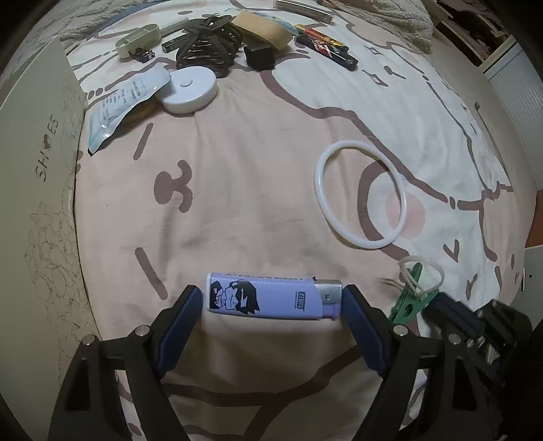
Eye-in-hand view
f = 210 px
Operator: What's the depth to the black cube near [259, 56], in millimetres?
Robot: 143 millimetres
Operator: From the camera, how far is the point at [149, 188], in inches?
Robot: 4.9 inches
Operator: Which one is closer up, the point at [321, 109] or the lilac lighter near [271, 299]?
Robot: the lilac lighter near [271, 299]
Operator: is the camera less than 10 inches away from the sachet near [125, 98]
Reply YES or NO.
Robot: YES
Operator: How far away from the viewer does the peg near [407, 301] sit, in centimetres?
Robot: 11.5 centimetres
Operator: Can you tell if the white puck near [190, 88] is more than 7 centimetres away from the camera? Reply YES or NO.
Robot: YES
